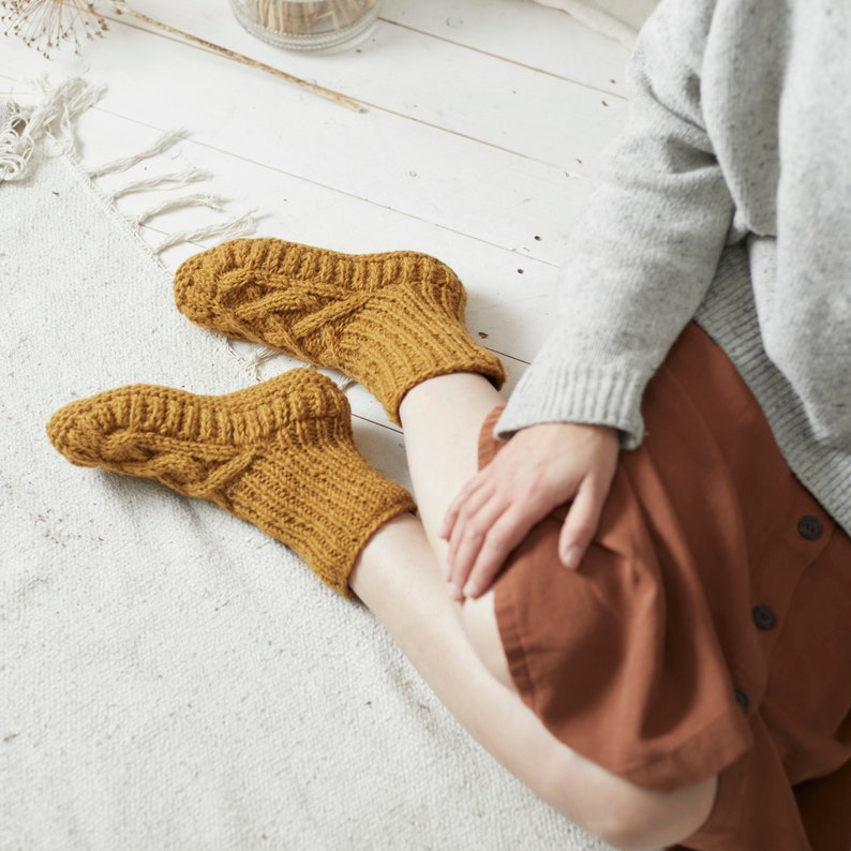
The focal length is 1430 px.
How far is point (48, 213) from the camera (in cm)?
120.7
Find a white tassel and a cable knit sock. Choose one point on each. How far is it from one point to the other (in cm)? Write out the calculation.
White tassel: pixel (162, 182), depth: about 122.8 cm
Cable knit sock: pixel (247, 460), depth: about 103.3 cm
Difference across the image: about 25.2 cm
Depth difference = 122.8 - 103.3 = 19.5 cm
Distance = sqrt(difference across the image^2 + depth difference^2) = sqrt(25.2^2 + 19.5^2) = 31.9 cm
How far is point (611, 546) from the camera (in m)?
0.825
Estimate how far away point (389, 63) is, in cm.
130.2
